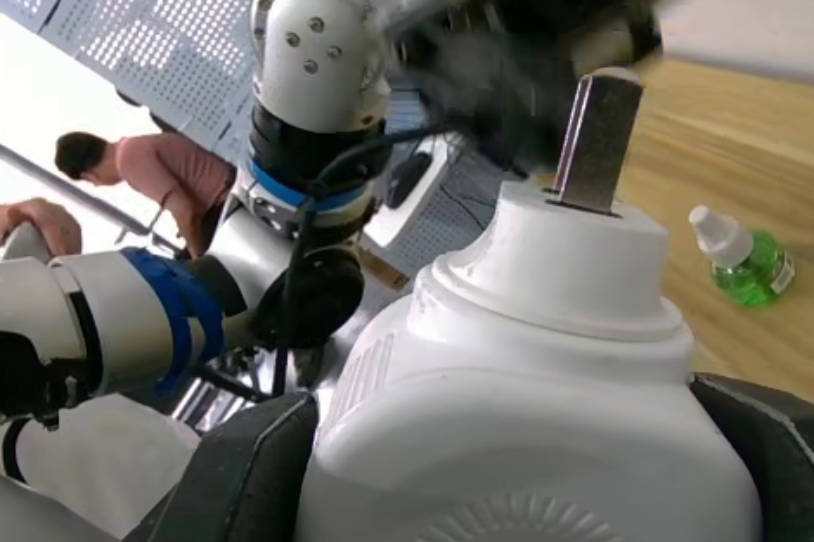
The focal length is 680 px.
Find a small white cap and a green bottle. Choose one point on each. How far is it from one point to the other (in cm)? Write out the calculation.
Small white cap: at (726, 241), depth ≈ 40.5 cm
Green bottle: at (752, 267), depth ≈ 40.9 cm
Gap in the image plane ≈ 2.3 cm
Depth gap = 40.9 − 40.5 = 0.4 cm
Straight-line distance = √(gap in the image plane² + depth gap²) = √(2.3² + 0.4²) = 2.3 cm
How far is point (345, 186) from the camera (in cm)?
32.4
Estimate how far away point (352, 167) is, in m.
0.317
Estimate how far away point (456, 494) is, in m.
0.076
